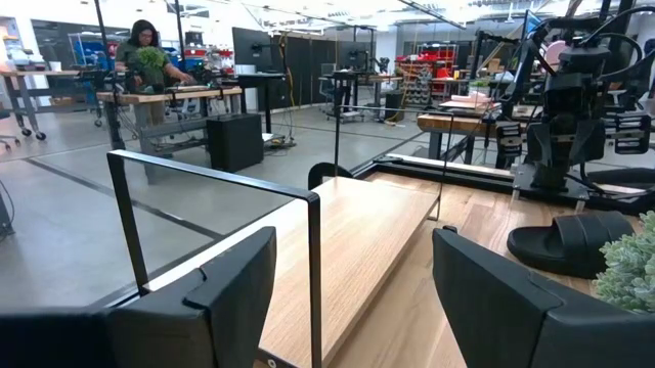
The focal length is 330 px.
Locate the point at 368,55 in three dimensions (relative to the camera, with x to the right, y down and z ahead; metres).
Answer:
(0.578, -1.934, 4.875)

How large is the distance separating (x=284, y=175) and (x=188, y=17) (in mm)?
2549

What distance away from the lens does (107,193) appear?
9.926ft

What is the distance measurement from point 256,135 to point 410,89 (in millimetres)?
2397

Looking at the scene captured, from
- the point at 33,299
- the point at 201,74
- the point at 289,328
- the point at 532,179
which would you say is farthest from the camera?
the point at 201,74

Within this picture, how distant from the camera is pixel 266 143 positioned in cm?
428.4

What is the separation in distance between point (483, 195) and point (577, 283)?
0.988 ft

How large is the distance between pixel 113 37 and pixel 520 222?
4.72 meters

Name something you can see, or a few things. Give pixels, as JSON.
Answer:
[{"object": "distant bench", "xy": [154, 97]}]

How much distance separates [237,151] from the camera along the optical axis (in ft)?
12.12

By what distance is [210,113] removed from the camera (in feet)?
12.86

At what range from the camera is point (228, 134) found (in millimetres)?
3553

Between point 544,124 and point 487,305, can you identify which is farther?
point 544,124

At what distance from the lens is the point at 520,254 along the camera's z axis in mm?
450

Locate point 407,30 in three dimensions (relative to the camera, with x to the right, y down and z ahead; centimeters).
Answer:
(114.1, -229.1, 481.8)

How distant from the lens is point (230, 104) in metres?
4.00

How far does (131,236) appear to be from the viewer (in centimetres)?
31.4
